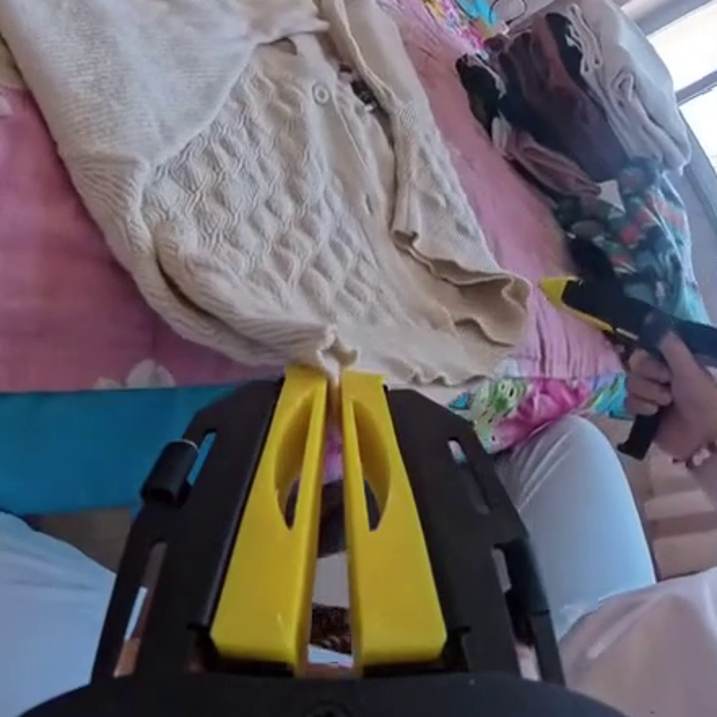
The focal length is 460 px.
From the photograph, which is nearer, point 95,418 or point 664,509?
point 95,418

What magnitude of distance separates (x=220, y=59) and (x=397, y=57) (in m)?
0.282

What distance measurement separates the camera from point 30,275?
7.11 inches

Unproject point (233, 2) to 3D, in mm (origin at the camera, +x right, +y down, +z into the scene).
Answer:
(-112, -324, 333)

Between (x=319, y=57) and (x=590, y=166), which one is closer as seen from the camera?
(x=319, y=57)

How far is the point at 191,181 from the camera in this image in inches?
9.23

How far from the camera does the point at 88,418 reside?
0.203 metres

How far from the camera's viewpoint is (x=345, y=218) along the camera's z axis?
0.322 meters

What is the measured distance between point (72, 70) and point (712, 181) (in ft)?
6.586

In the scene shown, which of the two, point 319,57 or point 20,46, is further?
point 319,57

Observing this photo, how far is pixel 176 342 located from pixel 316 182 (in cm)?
15.5

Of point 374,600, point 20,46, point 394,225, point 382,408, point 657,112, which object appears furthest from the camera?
point 657,112

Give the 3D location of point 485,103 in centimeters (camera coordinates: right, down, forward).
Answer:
(21.6, -43.0, 68.8)

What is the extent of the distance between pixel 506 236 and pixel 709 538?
4.210 feet

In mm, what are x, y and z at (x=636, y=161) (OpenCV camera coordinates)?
(498, -351, 688)

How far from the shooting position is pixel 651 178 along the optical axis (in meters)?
0.671

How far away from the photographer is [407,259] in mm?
360

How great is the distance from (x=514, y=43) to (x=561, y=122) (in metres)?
0.202

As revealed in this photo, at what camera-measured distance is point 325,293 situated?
0.939 ft

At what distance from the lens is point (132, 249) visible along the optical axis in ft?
0.635

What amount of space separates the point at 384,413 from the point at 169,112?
0.230 m

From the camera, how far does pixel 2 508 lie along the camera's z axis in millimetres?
188

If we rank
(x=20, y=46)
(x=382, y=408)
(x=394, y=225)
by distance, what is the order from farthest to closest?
1. (x=394, y=225)
2. (x=20, y=46)
3. (x=382, y=408)
